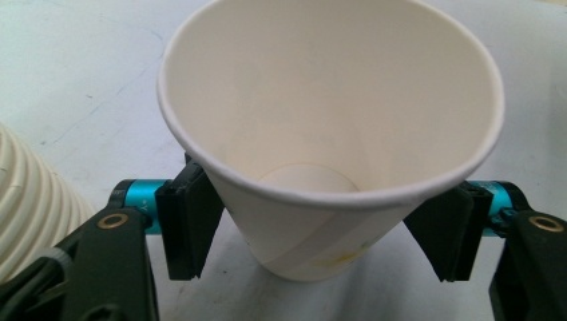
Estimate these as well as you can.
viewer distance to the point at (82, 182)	13.8 cm
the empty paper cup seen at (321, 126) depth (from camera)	10.2 cm
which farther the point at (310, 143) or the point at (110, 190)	The point at (110, 190)
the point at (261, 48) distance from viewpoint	7.9 cm
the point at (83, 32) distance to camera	22.2 cm
